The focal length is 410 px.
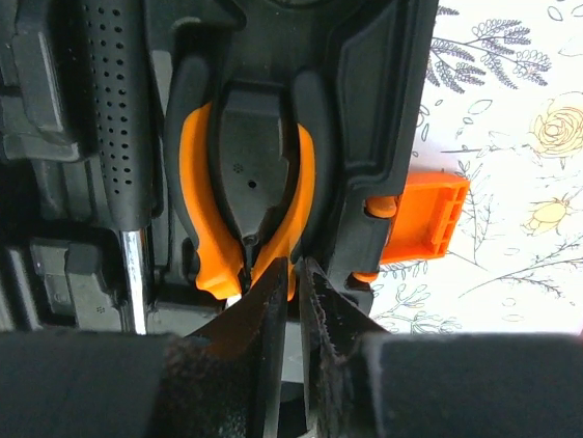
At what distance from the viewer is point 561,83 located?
0.143 meters

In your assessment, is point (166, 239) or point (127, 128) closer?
point (127, 128)

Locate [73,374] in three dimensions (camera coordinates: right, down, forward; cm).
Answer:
(-1.7, 1.2, 3.2)

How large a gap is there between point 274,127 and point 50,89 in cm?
6.9

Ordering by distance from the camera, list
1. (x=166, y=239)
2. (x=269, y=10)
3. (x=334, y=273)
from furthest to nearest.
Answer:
(x=166, y=239) > (x=334, y=273) > (x=269, y=10)

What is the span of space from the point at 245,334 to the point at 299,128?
74 millimetres

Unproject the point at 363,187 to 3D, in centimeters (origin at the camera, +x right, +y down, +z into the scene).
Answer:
(2.3, -1.0, 12.8)

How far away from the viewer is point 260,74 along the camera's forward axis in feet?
0.444

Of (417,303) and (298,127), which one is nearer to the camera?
(298,127)

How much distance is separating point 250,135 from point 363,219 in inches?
1.85

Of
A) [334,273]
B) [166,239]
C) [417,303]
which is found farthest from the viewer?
[417,303]

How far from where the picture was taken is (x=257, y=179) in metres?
0.143

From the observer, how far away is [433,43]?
137 millimetres

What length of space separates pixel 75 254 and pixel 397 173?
0.412 feet

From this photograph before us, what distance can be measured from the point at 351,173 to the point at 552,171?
0.091 m

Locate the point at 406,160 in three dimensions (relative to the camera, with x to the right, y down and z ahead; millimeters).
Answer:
(35, -18, 125)

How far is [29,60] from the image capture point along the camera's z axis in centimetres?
11.7

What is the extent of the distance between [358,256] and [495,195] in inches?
2.69

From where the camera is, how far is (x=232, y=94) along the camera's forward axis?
0.436 ft

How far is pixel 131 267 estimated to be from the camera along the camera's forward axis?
0.536ft

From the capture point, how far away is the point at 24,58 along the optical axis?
4.59 inches

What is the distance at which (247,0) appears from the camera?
12.3cm

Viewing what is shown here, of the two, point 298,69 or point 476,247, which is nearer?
point 298,69
